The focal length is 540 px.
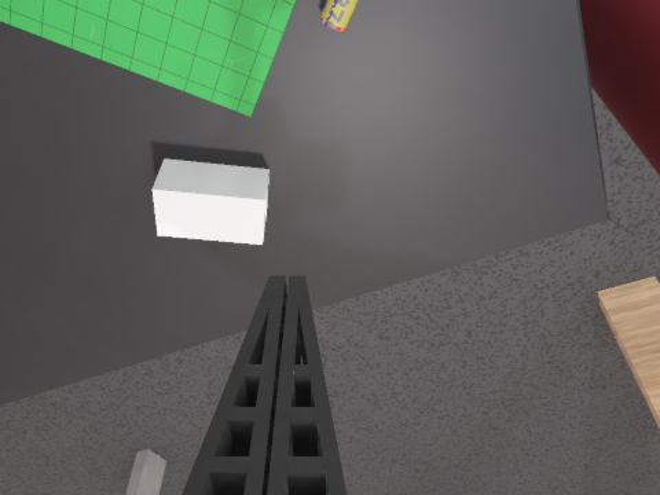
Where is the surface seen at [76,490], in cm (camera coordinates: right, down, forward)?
(-105.1, 100.5, 224.2)

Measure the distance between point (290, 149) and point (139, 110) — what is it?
0.305 feet

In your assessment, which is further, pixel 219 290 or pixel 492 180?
pixel 219 290

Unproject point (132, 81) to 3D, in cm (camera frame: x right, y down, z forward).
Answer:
(-11.3, -9.5, 31.1)

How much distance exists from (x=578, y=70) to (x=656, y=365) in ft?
3.784

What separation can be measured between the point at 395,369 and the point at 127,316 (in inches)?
51.05

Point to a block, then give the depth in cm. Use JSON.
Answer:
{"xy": [211, 201], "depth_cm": 32.8}

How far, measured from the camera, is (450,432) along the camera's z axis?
6.298ft

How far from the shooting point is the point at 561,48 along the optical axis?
298mm

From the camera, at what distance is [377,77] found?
0.309 meters

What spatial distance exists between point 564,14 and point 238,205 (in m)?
0.209

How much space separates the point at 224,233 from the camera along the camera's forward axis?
13.62 inches

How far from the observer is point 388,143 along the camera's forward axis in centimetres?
33.9

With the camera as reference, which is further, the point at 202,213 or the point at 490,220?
the point at 490,220

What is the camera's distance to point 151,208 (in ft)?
1.226

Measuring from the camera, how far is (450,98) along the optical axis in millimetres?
318

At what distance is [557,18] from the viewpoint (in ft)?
0.940

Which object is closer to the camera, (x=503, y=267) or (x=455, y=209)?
(x=455, y=209)
